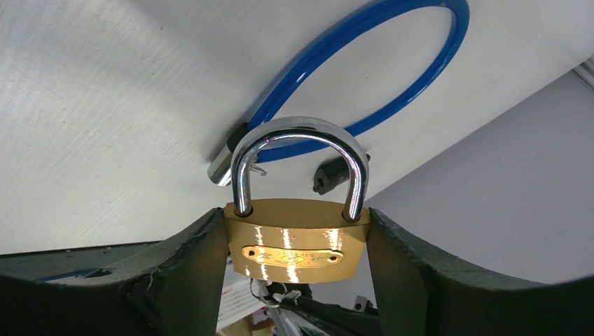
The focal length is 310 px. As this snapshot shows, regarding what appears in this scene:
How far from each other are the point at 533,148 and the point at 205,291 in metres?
0.844

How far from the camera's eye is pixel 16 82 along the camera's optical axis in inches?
5.31

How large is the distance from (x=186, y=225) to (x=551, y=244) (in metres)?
0.788

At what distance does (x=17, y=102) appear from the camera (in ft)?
0.468

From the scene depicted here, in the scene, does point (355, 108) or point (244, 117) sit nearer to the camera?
point (244, 117)

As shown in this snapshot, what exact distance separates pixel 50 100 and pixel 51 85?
0.41 inches

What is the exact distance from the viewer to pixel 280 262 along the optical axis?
0.132m

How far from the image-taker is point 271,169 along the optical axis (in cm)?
36.8

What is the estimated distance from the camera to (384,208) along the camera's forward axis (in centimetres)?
86.5

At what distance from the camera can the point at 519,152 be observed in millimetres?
722

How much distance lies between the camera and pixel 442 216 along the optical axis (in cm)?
79.6

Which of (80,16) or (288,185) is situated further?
(288,185)

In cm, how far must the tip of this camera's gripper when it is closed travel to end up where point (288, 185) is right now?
28.5

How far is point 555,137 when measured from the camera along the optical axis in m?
0.691

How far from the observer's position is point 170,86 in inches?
7.18

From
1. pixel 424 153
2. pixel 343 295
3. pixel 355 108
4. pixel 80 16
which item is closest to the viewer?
pixel 80 16

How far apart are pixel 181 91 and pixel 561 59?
688 mm

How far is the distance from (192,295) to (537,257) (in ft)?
2.819

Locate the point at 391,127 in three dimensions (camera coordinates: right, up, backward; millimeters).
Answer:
(125, 60, -424)

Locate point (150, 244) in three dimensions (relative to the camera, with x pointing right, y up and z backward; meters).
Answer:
(-0.184, -0.090, -0.370)

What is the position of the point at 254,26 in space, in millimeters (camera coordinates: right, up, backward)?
(-28, 85, -179)

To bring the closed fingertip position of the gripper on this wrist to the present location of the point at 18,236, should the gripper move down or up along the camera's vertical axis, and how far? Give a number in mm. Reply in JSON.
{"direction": "down", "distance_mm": 31}

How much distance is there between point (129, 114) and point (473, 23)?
0.316 meters

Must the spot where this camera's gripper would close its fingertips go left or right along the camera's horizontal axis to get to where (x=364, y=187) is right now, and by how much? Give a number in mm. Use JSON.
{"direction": "right", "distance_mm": 27}

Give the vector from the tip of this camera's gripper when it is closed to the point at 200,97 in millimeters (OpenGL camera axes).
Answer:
(-66, 68, -55)

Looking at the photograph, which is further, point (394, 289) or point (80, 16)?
point (80, 16)

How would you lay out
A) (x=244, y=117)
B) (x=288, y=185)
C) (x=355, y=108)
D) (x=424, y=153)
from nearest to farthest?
(x=244, y=117), (x=355, y=108), (x=288, y=185), (x=424, y=153)
